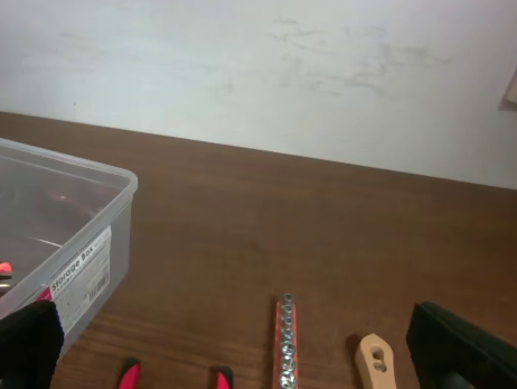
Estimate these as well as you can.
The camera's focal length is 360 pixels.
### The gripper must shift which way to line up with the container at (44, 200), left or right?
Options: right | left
left

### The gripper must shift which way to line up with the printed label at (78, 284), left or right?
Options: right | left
left

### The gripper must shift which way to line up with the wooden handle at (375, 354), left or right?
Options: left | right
right

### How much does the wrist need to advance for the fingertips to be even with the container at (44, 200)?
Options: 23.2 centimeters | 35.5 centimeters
23.2 centimeters

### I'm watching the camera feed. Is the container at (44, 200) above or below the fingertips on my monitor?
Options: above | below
above

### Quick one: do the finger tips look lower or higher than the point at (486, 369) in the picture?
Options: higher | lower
higher

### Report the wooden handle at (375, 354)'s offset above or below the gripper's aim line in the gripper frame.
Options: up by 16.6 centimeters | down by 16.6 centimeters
down by 16.6 centimeters

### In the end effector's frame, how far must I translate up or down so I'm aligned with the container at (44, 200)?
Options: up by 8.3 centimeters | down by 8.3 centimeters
down by 8.3 centimeters

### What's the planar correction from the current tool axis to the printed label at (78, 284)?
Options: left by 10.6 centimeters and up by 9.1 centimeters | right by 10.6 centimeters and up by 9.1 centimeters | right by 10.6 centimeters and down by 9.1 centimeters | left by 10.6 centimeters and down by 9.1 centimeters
left by 10.6 centimeters and down by 9.1 centimeters

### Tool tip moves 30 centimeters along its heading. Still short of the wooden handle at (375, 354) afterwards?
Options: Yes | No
No

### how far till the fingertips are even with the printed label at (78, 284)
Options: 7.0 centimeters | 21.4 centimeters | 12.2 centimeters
12.2 centimeters

